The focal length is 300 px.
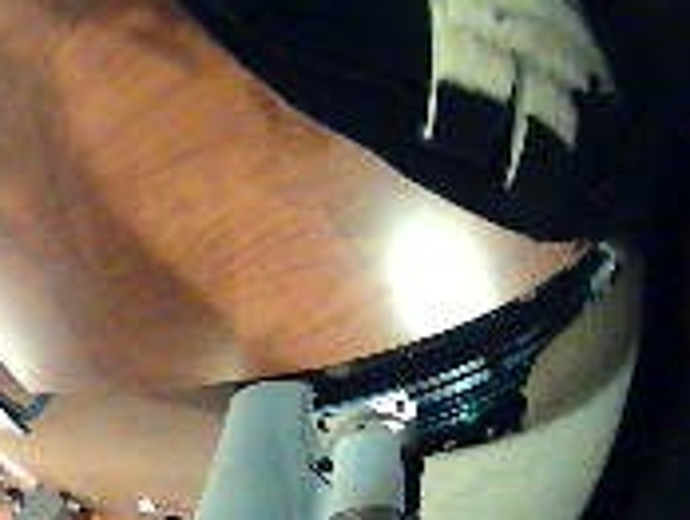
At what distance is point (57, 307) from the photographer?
0.21 meters

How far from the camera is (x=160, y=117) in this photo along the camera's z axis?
0.530 feet

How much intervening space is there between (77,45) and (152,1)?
64 mm

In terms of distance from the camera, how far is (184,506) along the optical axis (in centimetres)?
243.6

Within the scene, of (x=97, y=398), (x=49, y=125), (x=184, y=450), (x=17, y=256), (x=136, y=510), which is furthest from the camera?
(x=136, y=510)

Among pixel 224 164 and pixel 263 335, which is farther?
pixel 263 335

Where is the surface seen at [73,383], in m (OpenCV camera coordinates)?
(-0.344, 0.192, 0.280)

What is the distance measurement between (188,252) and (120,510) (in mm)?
5176

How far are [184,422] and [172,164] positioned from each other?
1.88m

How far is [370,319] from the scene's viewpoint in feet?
0.89

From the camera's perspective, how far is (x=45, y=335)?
231 mm

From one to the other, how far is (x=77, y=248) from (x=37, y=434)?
3814 mm

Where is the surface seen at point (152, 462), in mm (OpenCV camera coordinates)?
(-1263, 1728, 1851)

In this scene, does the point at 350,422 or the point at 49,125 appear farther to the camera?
the point at 350,422

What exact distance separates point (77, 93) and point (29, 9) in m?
0.08

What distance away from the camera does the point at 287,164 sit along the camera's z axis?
0.20 m

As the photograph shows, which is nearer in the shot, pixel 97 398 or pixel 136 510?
pixel 97 398

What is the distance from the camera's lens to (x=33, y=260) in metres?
0.18

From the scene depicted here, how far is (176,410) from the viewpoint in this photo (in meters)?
1.47

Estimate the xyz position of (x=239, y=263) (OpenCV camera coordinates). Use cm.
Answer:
(-7.7, 0.3, 22.5)

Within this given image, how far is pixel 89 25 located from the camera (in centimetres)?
11.7

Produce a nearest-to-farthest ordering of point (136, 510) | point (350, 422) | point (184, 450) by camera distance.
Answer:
1. point (350, 422)
2. point (184, 450)
3. point (136, 510)

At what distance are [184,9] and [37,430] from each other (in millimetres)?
3893
